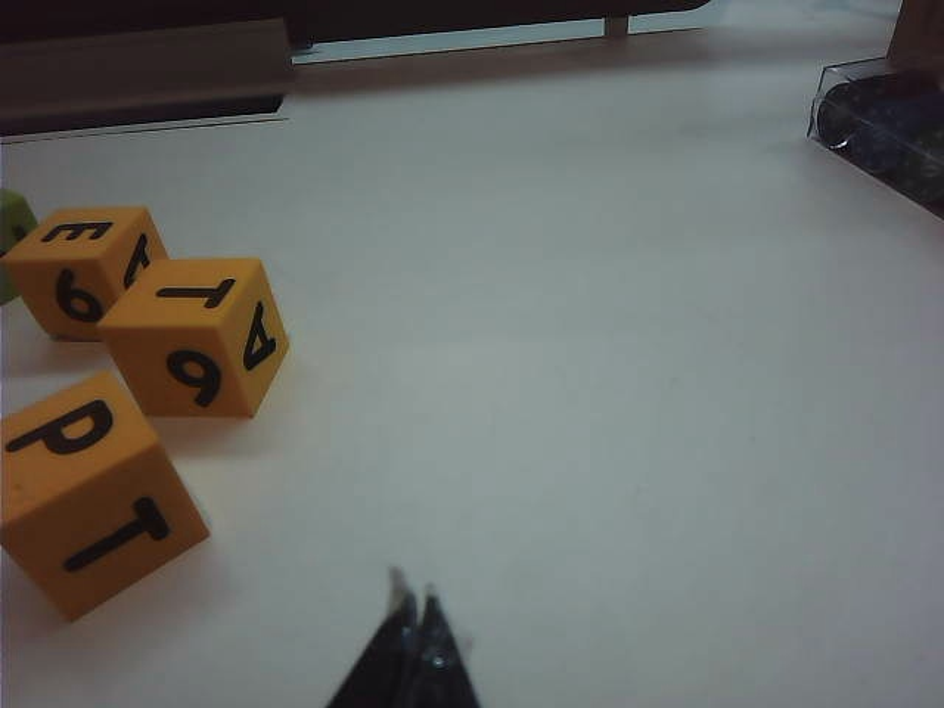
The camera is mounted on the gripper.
Can you estimate how wide the yellow cube located at (x=195, y=338) actually is?
Answer: 7.7 centimetres
How much distance separates the camera from the lime-green block located at (x=18, y=220)?
Answer: 37.2 centimetres
